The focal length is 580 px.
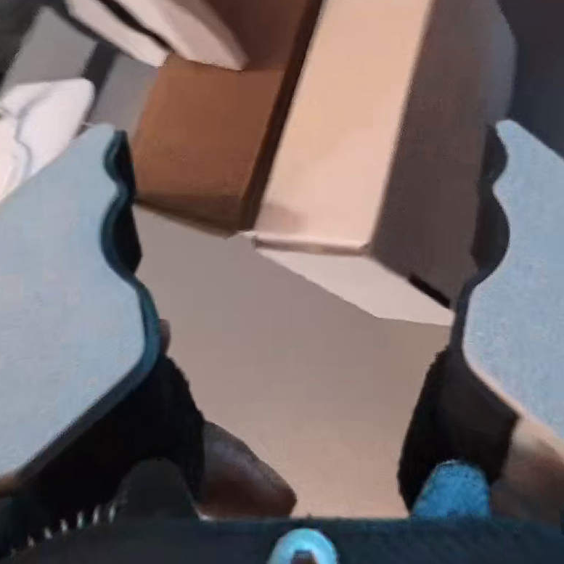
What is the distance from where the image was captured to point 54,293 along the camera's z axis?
0.085 meters

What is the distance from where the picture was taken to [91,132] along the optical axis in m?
0.117

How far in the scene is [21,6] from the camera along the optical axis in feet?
8.196

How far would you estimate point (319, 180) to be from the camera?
0.213m

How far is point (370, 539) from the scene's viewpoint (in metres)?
0.057

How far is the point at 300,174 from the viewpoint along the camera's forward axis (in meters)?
0.218

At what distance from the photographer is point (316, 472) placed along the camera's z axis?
0.301m

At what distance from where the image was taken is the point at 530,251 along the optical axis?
87 millimetres
